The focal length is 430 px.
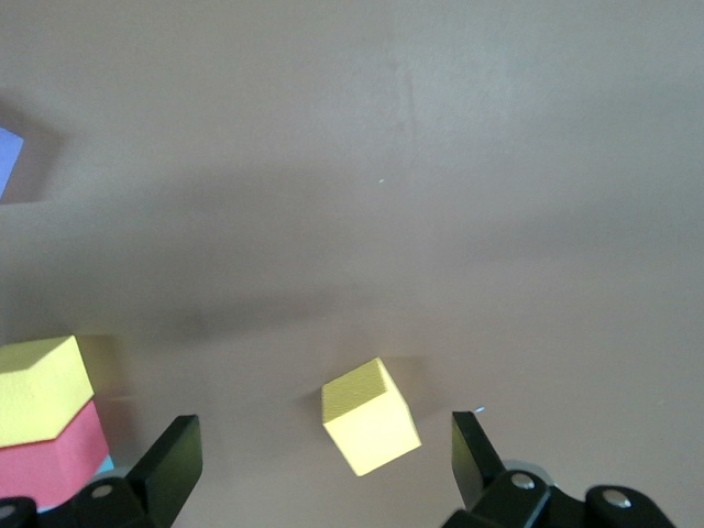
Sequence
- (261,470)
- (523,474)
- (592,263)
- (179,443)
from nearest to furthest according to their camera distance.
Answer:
(523,474) → (179,443) → (592,263) → (261,470)

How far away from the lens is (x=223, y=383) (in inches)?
15.56

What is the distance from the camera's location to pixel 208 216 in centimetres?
35.3

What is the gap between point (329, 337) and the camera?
391mm

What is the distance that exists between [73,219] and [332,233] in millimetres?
213

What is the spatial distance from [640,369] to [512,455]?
0.518 ft

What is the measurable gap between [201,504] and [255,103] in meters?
0.39

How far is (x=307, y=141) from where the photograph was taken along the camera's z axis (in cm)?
34.3

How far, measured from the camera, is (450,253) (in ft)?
1.24

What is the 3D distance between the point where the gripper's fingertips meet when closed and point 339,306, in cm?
22.1

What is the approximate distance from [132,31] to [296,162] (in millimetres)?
151

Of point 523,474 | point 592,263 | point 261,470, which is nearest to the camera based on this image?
point 523,474

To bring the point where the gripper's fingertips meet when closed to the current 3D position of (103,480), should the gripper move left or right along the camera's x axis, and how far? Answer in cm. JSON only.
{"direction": "left", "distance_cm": 5.3}

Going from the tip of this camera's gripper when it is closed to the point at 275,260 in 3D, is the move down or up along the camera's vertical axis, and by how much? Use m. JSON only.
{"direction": "up", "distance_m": 0.065}

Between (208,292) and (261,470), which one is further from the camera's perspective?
(261,470)

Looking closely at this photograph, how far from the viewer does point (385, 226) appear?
1.205 feet

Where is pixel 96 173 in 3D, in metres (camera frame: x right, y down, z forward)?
(-0.206, -0.074, 0.337)

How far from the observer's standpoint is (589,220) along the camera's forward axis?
0.38 metres

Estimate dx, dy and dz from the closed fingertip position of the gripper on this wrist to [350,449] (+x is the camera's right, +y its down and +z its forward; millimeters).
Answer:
(7, 94, 192)

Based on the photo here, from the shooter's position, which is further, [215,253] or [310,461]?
[310,461]

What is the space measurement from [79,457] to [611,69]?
55.2 cm

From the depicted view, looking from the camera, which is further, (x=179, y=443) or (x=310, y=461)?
(x=310, y=461)

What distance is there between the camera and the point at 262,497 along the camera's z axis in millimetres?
433

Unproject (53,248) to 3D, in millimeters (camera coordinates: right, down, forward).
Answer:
(-250, -15, 350)

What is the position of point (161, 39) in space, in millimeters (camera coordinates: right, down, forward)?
(-144, -169, 315)

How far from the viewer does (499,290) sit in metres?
0.39

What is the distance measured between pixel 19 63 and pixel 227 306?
238 millimetres
